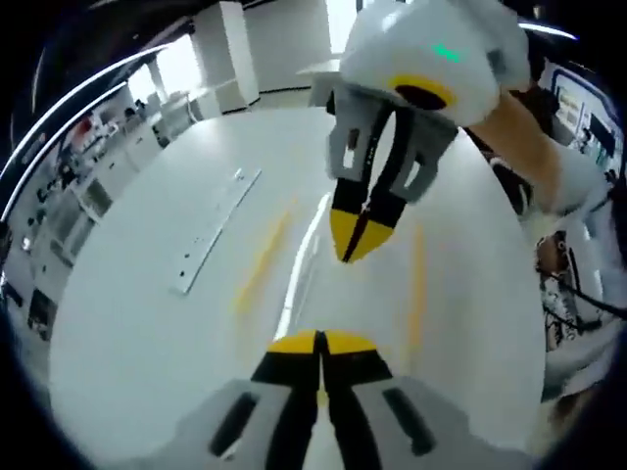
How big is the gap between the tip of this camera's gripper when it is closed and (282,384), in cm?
6.7

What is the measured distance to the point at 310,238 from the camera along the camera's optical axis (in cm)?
28.7

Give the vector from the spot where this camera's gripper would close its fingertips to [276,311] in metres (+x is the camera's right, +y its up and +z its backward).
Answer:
(-0.046, -0.039, -0.100)

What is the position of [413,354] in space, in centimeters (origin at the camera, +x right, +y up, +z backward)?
(10.3, -13.0, -17.9)

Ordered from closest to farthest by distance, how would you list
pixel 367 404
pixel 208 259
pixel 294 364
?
pixel 367 404 → pixel 294 364 → pixel 208 259

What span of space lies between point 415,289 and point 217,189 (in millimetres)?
397

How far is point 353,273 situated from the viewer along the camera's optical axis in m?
0.249

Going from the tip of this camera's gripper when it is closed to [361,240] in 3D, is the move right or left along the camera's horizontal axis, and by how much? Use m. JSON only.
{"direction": "right", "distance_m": 0.034}

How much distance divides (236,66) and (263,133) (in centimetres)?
382.2

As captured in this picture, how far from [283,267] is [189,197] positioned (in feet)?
0.962

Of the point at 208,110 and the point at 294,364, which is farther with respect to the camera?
the point at 208,110

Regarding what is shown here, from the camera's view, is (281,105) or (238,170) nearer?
(238,170)

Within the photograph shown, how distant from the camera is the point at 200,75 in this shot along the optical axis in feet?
9.164

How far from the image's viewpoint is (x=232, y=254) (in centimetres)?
28.0

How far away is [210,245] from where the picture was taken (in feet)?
0.961

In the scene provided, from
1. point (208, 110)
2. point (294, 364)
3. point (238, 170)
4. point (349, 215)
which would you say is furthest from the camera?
point (208, 110)

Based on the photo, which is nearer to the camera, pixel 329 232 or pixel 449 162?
pixel 329 232

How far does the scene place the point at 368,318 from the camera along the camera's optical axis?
0.212 m

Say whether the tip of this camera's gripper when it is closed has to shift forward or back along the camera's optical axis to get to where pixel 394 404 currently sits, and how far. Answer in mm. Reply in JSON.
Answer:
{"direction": "back", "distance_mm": 79}

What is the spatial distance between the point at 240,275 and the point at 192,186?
11.53 inches

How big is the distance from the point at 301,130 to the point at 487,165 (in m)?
0.530

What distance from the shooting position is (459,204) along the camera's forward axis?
31.0cm

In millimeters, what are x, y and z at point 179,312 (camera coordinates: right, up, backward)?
(-192, -108, -223)

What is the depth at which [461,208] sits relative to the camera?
30.4 cm

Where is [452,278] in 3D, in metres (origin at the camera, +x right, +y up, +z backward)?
(0.177, -0.058, -0.228)

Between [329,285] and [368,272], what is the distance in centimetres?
5.1

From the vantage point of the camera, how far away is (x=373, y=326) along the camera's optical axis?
0.205 m
